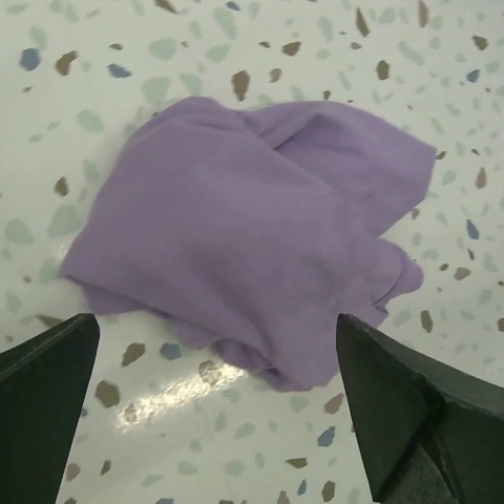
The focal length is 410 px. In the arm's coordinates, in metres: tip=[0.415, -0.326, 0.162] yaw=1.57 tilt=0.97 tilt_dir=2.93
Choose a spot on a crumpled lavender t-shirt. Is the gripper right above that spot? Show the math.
Crumpled lavender t-shirt: at (251, 230)
Spot straight below the gripper: (170, 311)
Offset right in the picture ≈ 0.039 m
Offset up in the picture ≈ 0.046 m
Picture right, in the arm's axes = (cos(yaw), sin(yaw)) = (cos(1.57), sin(1.57)) = (0.001, 1.000)
Picture up, in the arm's axes = (-sin(yaw), cos(yaw)) = (-1.000, 0.001)
Move = offset right × picture right + offset up × picture up = 0.039 × (0.001, 1.000) + 0.046 × (-1.000, 0.001) = (-0.046, 0.039) m
New position = tip + move = (0.415, -0.326) + (-0.046, 0.039) = (0.369, -0.287) m
Distance to move = √((-0.046)² + 0.039²) = 0.060 m
Lined up (within 0.02 m)? 0.060 ≥ 0.02, so no
